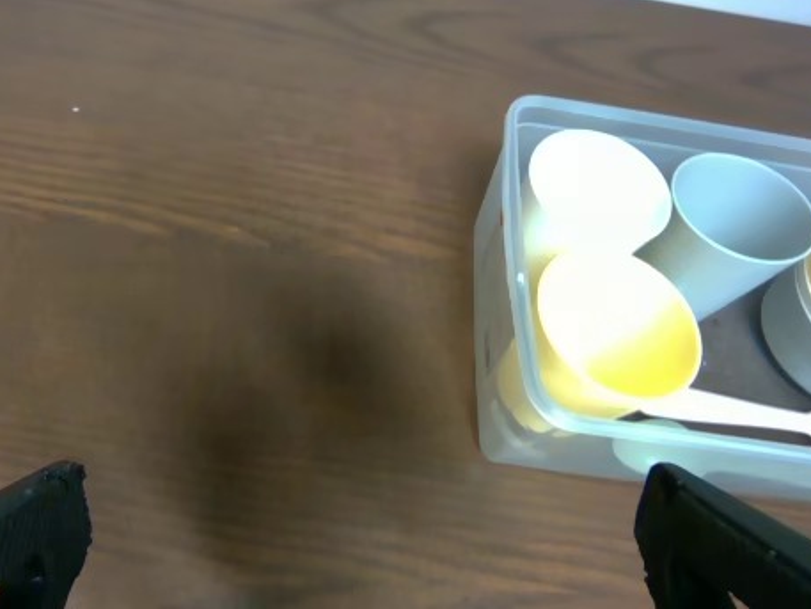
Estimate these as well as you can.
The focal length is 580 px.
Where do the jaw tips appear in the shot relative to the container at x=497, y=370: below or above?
The jaw tips appear below the container at x=497, y=370 in the shot.

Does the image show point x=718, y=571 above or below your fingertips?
Point x=718, y=571 appears below the fingertips in the image.

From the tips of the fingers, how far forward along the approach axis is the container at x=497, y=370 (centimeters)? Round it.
Moving straight along its axis, the tool tip reaches the level of the container at x=497, y=370 after 16 centimeters.

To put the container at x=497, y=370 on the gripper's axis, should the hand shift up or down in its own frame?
For pointing at the container at x=497, y=370, the required vertical shift in the gripper frame is down.

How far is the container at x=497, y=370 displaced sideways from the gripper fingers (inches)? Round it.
The side-to-side move that centers the gripper on the container at x=497, y=370 is 3 inches right.

